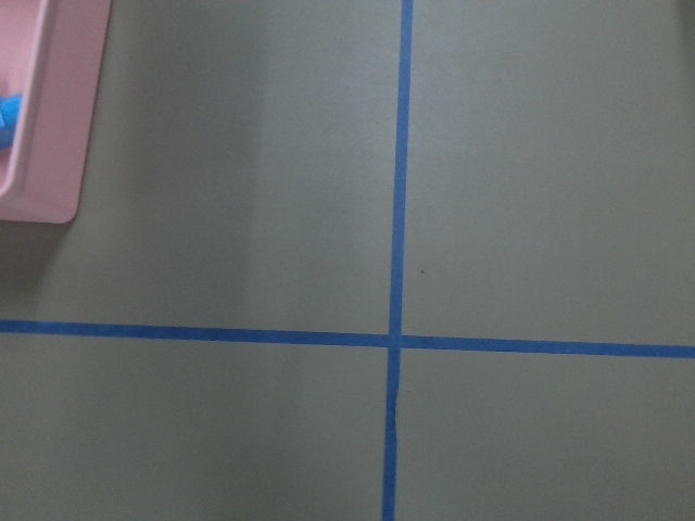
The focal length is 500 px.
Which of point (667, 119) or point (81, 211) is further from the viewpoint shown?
point (667, 119)

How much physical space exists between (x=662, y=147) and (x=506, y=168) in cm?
14.2

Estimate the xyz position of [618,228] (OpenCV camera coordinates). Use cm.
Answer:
(22.7, -2.5, 41.9)

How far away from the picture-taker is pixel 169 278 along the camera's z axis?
1.289ft

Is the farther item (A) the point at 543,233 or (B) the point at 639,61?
(B) the point at 639,61

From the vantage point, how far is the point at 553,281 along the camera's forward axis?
409mm

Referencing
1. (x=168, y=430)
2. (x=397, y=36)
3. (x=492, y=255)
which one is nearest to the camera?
(x=168, y=430)

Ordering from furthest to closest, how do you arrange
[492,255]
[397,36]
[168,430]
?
[397,36] > [492,255] > [168,430]

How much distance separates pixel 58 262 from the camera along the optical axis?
0.39 meters

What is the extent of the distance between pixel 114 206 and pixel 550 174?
14.14 inches

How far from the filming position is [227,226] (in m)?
0.40

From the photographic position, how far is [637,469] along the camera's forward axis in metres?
0.39

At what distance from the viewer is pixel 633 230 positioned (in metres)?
0.42

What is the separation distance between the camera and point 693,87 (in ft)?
1.46

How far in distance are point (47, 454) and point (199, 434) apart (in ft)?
0.36

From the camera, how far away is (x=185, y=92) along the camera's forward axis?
1.372 ft

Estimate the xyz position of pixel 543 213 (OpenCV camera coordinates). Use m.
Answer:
(0.163, -0.038, 0.418)

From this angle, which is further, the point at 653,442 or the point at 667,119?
the point at 667,119

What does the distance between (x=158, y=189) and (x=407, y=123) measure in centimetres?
21.3

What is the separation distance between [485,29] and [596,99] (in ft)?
0.38

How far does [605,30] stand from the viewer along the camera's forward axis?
449mm

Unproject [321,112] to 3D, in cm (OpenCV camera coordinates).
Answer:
(-2.2, -12.3, 42.2)

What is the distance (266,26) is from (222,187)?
0.15 metres
